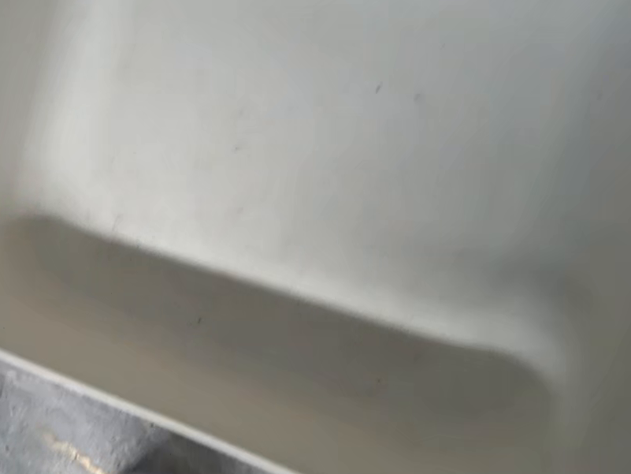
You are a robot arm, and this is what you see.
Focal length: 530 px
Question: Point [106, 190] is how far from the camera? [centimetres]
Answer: 24.1 centimetres

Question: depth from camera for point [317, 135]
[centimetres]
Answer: 23.7 centimetres

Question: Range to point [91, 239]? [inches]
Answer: 9.4 inches

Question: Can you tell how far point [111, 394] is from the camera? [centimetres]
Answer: 15.8 centimetres

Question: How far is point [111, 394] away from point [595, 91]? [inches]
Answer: 7.9 inches

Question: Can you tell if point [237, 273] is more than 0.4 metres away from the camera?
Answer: no

